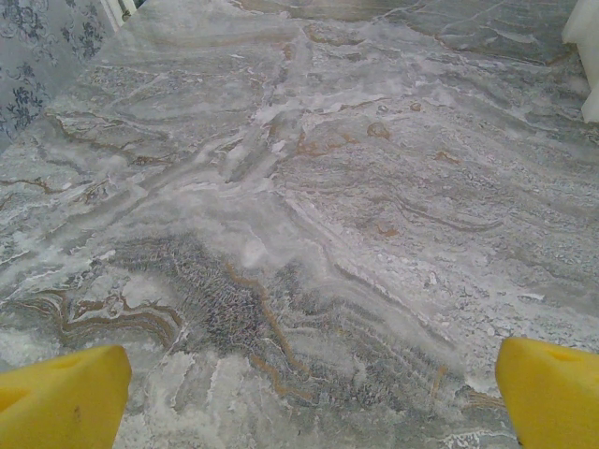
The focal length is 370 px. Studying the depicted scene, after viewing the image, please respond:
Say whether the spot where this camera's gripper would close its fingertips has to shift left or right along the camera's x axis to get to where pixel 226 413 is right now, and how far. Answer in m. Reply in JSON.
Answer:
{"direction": "left", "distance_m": 0.030}

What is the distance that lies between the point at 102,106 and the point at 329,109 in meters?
0.161

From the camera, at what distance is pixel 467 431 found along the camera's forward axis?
0.127 metres

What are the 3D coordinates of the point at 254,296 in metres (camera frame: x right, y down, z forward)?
(-0.022, 0.032, 0.163)

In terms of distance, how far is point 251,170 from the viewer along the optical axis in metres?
0.210

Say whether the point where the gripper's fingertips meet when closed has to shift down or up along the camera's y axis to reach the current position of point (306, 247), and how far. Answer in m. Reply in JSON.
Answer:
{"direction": "up", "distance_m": 0.024}

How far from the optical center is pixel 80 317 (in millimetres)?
162

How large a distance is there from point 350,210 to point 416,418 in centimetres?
9.8

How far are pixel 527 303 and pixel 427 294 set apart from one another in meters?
0.041

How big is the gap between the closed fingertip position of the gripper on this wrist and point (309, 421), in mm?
53

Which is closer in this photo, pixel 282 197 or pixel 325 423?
pixel 325 423

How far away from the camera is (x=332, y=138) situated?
22.2cm

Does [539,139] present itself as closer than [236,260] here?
No

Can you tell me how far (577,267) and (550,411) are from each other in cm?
11.5

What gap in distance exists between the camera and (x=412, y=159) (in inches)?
8.17

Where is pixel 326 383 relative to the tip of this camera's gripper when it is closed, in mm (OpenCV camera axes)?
(7, 26, 47)

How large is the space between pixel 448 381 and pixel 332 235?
80mm

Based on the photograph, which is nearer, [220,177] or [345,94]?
[220,177]

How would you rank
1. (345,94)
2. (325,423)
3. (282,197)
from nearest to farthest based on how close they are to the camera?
(325,423), (282,197), (345,94)

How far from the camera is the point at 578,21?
0.249m

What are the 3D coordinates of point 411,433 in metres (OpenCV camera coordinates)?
(0.038, 0.073, 0.128)

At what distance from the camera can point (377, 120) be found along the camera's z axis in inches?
9.05

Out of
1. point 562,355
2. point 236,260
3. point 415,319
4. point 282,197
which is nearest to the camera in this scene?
point 562,355

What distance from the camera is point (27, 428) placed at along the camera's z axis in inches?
2.46

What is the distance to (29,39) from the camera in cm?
31.4

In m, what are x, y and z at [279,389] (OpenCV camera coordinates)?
(-0.009, 0.063, 0.139)

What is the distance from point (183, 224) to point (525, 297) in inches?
6.43
